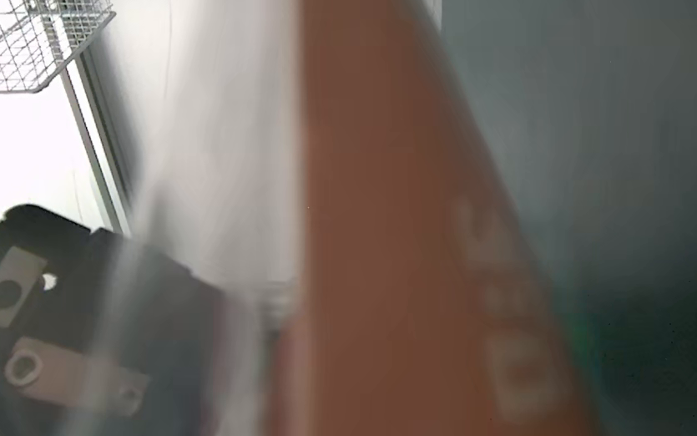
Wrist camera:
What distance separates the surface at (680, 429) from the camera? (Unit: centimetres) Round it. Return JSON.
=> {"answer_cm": 10}
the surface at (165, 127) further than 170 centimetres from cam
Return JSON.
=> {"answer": false}
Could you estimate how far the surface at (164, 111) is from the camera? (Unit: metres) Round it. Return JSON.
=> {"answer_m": 0.70}
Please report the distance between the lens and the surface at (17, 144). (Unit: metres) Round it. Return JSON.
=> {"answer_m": 0.72}
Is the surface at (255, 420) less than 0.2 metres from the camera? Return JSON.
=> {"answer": true}
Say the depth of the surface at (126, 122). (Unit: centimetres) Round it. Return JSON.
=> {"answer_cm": 71}
